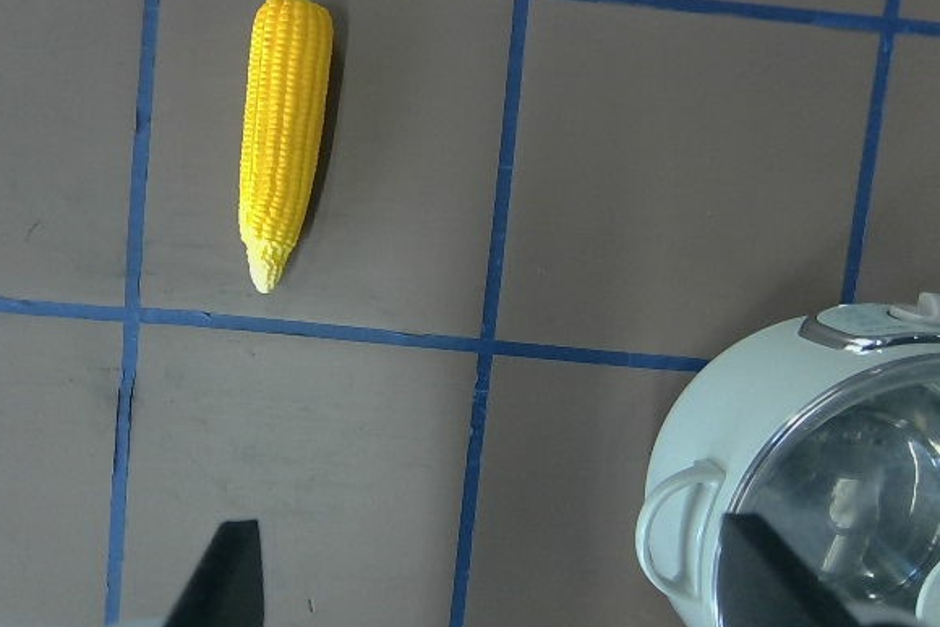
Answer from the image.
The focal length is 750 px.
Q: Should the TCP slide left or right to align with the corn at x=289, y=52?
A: Left.
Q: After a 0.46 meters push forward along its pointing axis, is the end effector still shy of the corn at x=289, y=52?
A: Nope.
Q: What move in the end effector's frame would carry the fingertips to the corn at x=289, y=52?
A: 9.5 centimeters to the left; 15.4 centimeters up; 30.9 centimeters forward.
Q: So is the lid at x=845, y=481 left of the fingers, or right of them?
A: Right.
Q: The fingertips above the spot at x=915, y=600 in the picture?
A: Yep.
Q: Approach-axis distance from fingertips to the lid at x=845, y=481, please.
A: 30.7 centimeters.
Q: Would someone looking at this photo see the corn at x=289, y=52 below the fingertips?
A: Nope.
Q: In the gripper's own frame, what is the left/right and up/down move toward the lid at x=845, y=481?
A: 25.5 centimeters to the right; 11.5 centimeters down.
